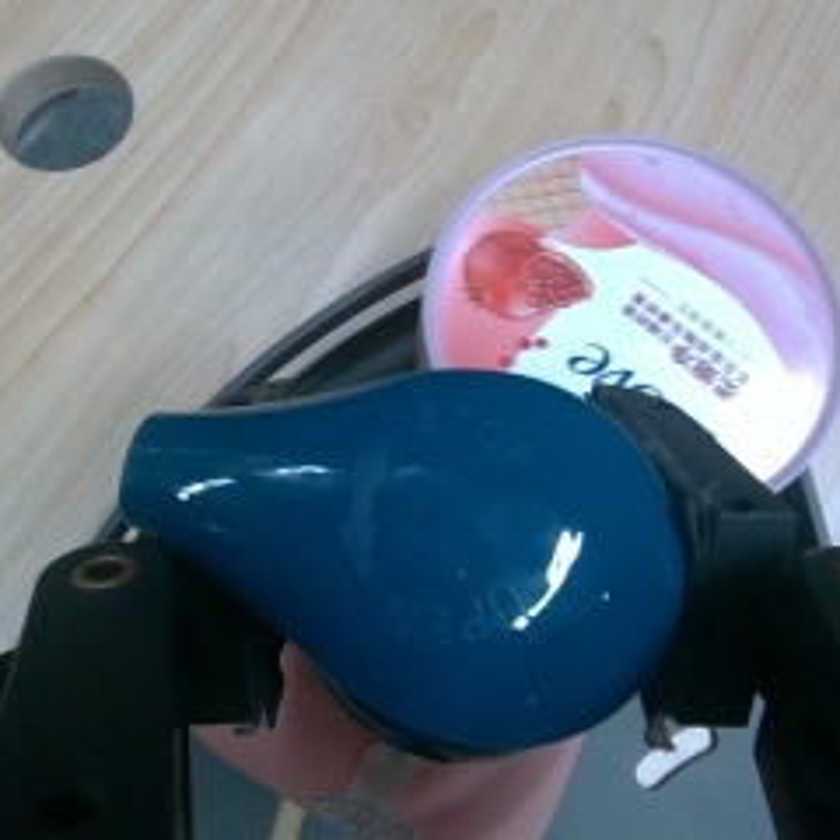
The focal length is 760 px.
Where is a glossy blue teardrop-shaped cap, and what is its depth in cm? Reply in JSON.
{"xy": [418, 540], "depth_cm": 7.4}
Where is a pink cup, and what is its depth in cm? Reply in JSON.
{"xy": [659, 299], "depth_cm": 17.2}
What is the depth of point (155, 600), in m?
0.070
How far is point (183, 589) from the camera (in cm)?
7.8
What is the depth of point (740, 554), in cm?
7.6
